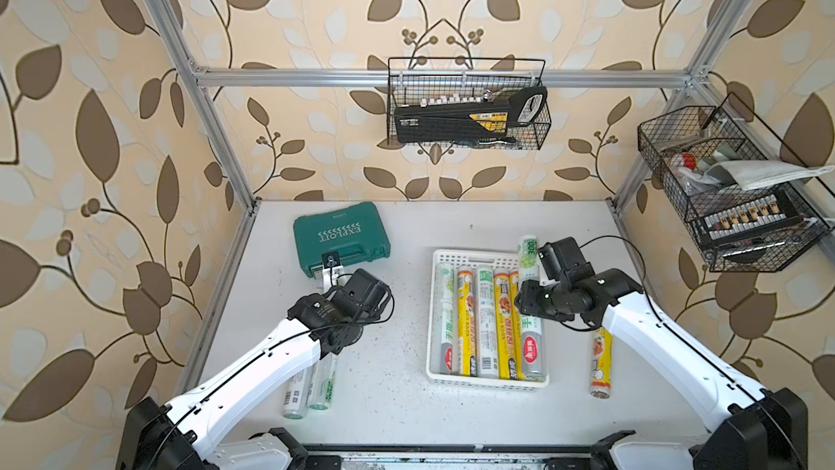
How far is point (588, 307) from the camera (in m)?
0.573
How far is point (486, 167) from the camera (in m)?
1.154
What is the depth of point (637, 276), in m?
1.060
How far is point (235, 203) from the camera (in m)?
1.215
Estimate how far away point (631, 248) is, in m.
1.131
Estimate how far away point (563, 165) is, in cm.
114.3
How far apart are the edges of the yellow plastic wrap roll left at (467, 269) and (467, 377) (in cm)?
27.5
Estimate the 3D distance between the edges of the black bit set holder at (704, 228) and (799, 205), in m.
0.132
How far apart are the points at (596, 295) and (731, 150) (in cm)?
50.1
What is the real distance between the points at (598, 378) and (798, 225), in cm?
44.9
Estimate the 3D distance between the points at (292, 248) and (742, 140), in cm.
105.5
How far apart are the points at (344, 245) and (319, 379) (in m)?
0.362
